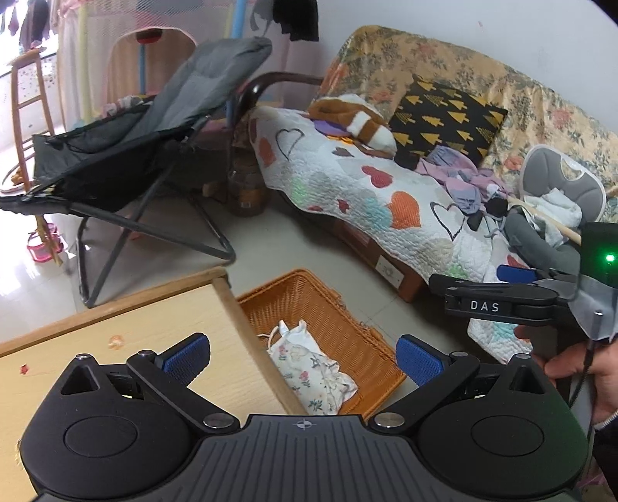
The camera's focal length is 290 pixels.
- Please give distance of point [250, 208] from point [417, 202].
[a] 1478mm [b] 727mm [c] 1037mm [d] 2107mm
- [b]
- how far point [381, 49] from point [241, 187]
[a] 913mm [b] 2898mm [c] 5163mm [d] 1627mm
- [a]
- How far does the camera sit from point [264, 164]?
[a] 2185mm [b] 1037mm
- [b]
